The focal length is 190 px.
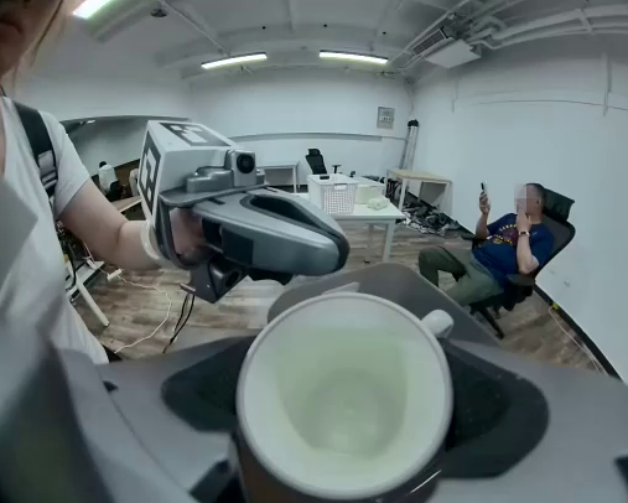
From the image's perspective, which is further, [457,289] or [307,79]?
[307,79]

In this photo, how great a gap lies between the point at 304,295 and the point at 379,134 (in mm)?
5077

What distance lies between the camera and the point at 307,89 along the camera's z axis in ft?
11.624

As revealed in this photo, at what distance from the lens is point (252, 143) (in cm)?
424.1

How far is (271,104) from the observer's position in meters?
3.755

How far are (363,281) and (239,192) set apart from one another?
246 mm

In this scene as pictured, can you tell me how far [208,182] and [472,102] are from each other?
373.0cm

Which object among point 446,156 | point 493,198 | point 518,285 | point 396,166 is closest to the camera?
point 518,285

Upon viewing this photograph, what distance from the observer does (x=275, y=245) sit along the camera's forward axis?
12.1 cm

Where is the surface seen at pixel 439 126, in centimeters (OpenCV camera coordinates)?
(237.2, -250.2, 273.2)

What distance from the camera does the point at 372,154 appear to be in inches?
169.35

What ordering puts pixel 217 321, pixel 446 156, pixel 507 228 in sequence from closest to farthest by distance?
pixel 507 228, pixel 217 321, pixel 446 156

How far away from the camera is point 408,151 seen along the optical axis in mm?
3904

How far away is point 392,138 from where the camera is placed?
4.044 metres

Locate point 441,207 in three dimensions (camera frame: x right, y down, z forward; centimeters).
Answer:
(241.9, -85.9, 299.6)

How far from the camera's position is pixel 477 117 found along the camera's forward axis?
1.749 metres

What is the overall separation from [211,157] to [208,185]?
3.0 centimetres

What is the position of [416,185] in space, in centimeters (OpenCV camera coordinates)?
(236.8, -157.7, 378.8)

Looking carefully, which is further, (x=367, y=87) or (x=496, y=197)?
(x=367, y=87)

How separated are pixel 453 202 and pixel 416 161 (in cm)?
171.7

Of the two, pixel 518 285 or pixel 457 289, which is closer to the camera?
pixel 518 285

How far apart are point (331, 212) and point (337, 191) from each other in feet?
0.458

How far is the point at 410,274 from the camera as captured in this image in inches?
11.70
